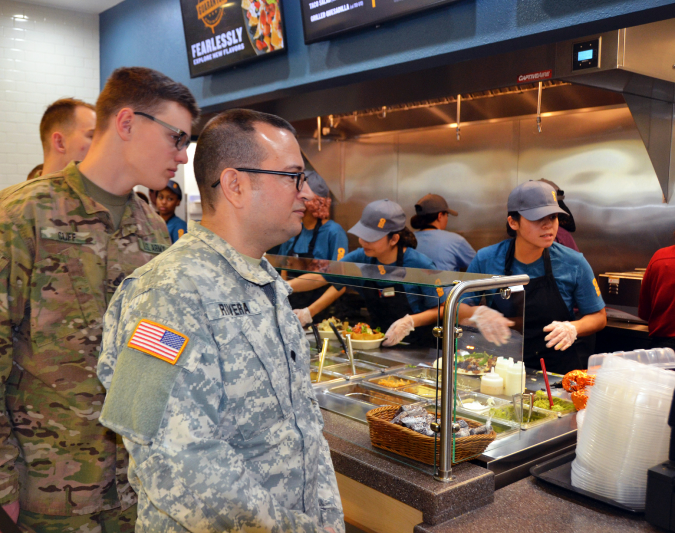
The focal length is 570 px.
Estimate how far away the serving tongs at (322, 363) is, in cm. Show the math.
Edge pixels: (326, 338), (316, 382)
Actual size ~ 18.6 cm
Apparent size = sqrt((326 - 316)**2 + (382 - 338)**2) = 45 px
Depth = focal length * actual size / apparent size = 570 * 18.6 / 45 = 235.6 cm
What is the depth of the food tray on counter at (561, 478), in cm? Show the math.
Edge pixels: (531, 467), (644, 509)
Actual size ~ 34.8 cm
Apparent size = sqrt((644 - 531)**2 + (509 - 467)**2) = 121 px
Depth = focal length * actual size / apparent size = 570 * 34.8 / 121 = 163.9 cm
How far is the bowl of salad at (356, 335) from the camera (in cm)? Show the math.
Edge pixels: (317, 326), (384, 339)
Actual size ~ 28.2 cm
Apparent size = sqrt((384 - 317)**2 + (339 - 326)**2) = 68 px
Depth = focal length * actual size / apparent size = 570 * 28.2 / 68 = 236.4 cm
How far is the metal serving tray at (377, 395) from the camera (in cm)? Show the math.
Edge pixels: (327, 390), (416, 401)
Actual size ~ 33.9 cm
Apparent size = sqrt((416 - 327)**2 + (401 - 390)**2) = 90 px
Depth = focal length * actual size / apparent size = 570 * 33.9 / 90 = 214.7 cm
